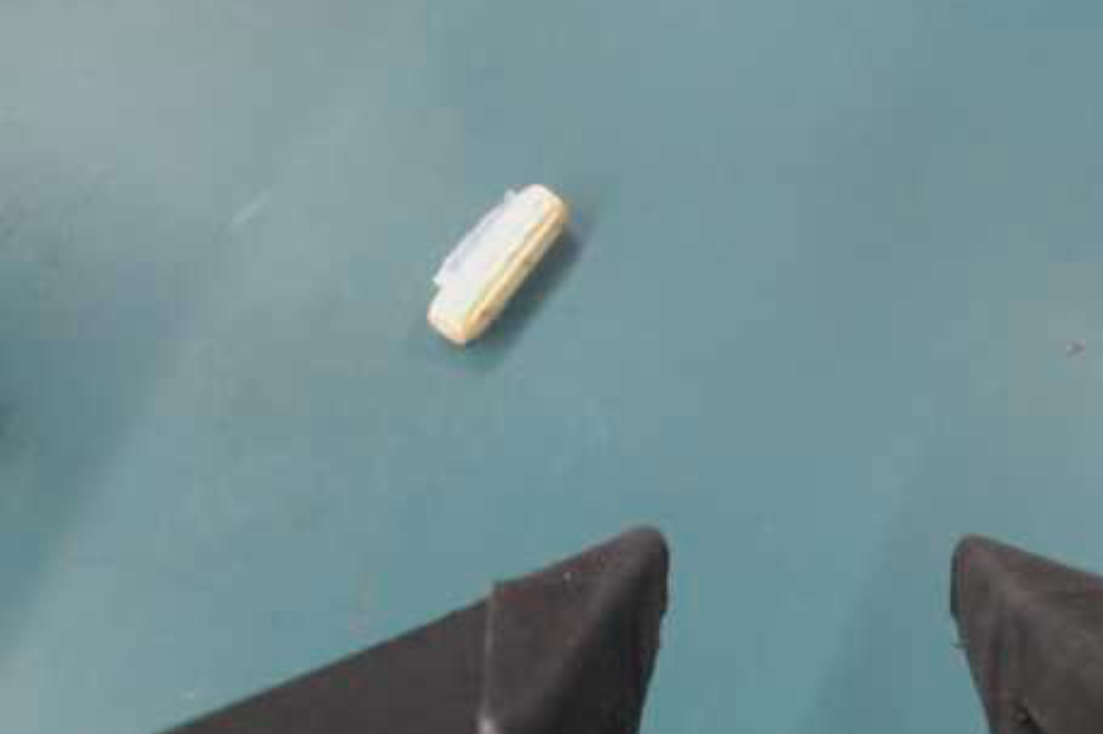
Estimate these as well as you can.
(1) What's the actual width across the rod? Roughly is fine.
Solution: 0.01 m
